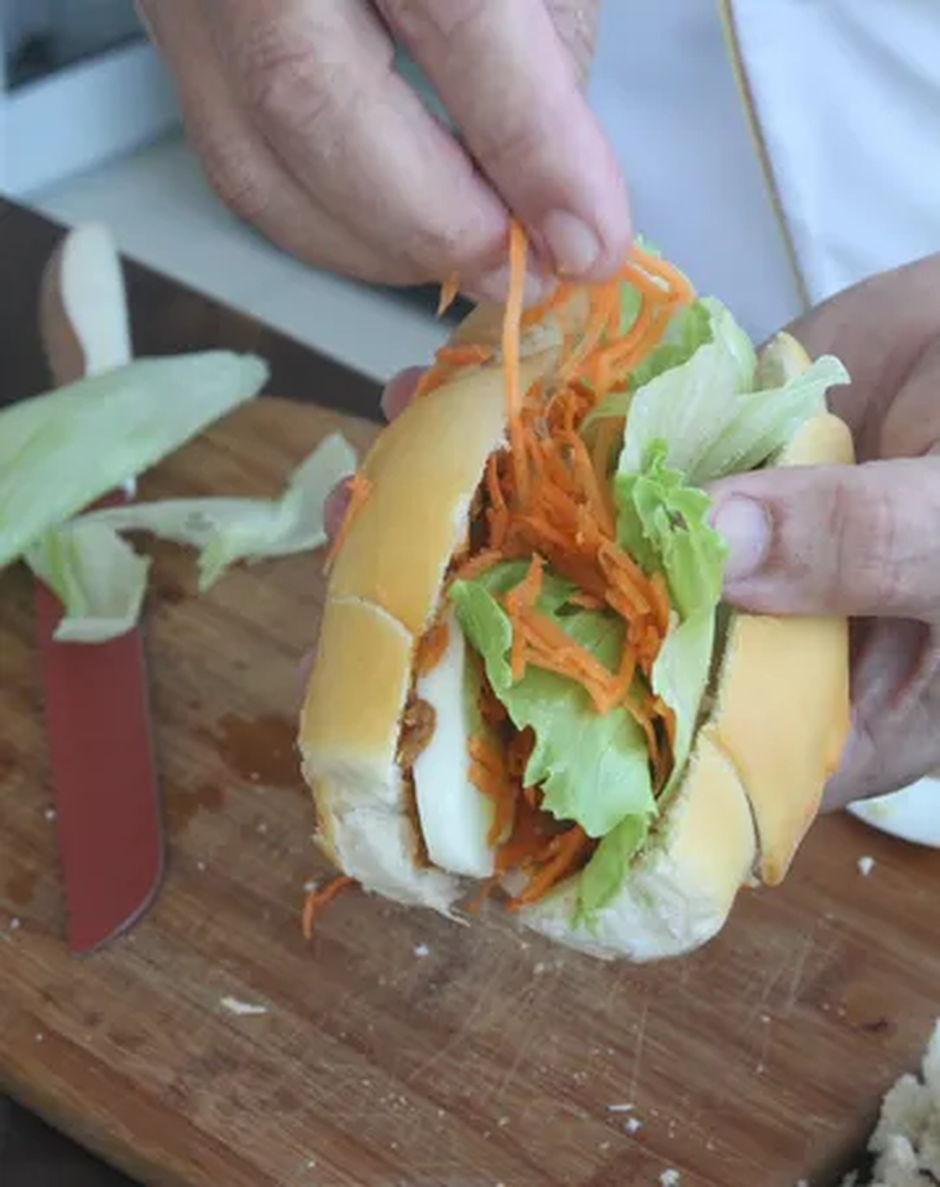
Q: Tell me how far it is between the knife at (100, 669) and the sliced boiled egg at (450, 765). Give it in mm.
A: Approximately 173 mm.
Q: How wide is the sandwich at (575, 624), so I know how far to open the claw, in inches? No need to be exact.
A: Approximately 4 in.
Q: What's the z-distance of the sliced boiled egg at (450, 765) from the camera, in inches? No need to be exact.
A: Approximately 18 in.
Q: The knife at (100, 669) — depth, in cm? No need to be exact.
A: Approximately 61 cm.
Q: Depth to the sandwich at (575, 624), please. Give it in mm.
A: Approximately 455 mm.
